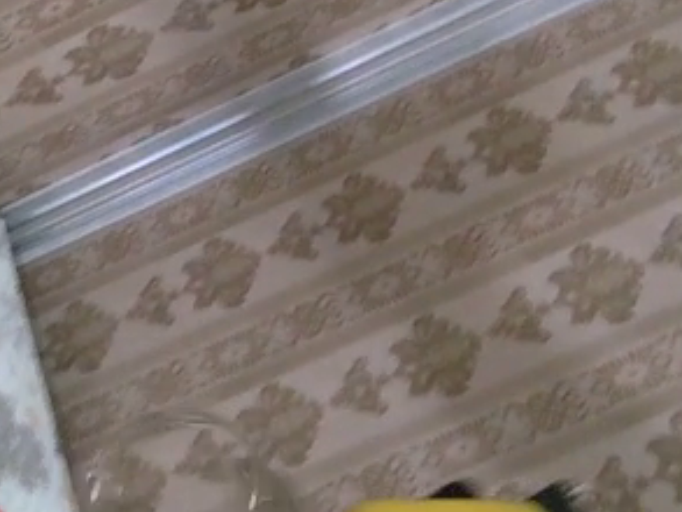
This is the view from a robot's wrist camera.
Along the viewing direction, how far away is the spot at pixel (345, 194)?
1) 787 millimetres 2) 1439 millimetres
1
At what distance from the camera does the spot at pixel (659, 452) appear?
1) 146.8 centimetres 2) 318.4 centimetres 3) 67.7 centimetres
3
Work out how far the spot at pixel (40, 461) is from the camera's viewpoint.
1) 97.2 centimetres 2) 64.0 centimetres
2
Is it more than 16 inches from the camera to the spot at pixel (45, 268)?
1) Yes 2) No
1
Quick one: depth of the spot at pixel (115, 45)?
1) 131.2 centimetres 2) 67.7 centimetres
2
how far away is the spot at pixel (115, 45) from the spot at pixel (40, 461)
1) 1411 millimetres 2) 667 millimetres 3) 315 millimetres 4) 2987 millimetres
3
